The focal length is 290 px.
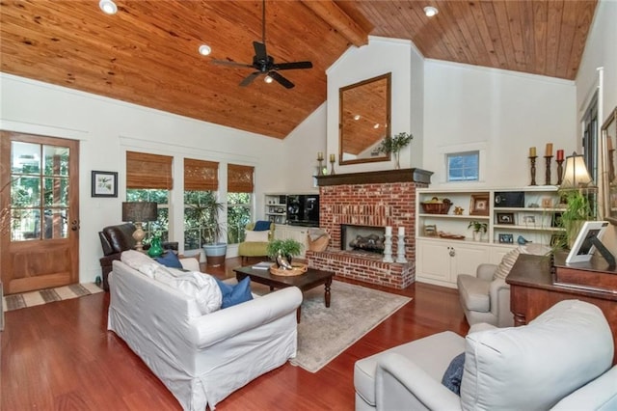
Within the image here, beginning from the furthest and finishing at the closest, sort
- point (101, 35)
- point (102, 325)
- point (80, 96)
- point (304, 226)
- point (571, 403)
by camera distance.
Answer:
point (304, 226), point (80, 96), point (101, 35), point (102, 325), point (571, 403)

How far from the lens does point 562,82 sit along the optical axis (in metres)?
3.88

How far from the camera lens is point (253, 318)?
6.40 feet

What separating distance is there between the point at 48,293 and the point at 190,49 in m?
3.94

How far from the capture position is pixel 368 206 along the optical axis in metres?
5.07

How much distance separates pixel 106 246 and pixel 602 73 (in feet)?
19.4

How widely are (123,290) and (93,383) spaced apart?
2.32 feet

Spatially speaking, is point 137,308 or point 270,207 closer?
point 137,308

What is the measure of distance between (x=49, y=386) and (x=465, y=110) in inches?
227

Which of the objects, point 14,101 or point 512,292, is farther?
point 14,101

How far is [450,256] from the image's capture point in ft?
14.1

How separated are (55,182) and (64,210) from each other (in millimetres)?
428

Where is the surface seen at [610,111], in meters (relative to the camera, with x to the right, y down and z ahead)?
(2.22, -0.69, 2.13)

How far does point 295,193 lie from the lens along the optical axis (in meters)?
6.59

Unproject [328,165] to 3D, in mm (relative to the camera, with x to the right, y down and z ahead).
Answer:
(423, -856, 6211)

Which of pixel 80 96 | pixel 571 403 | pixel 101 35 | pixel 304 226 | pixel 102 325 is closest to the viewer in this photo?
pixel 571 403

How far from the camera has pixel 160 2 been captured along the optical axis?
3.49 m

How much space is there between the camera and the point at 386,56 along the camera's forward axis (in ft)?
16.0

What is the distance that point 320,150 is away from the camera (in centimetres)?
677

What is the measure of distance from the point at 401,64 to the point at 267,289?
13.6 ft

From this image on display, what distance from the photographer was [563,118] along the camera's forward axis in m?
3.90

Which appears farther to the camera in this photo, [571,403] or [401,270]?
[401,270]

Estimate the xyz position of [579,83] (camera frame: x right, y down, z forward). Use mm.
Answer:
(3265, -1467, 3492)
